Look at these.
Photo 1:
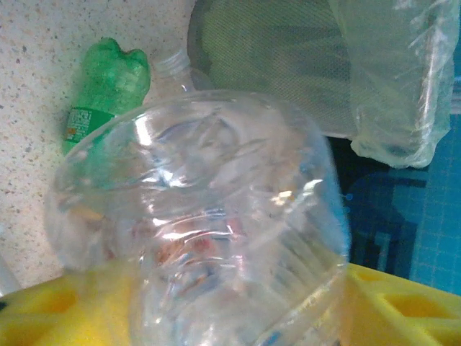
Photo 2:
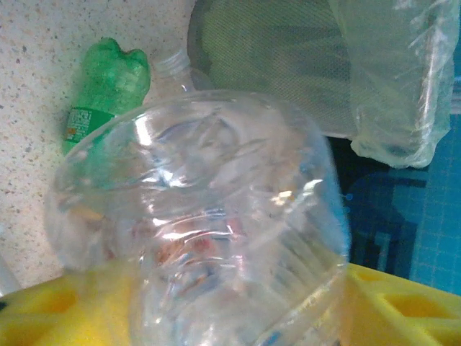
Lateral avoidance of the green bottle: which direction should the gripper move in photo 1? Right.
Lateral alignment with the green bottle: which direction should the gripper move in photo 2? Left.
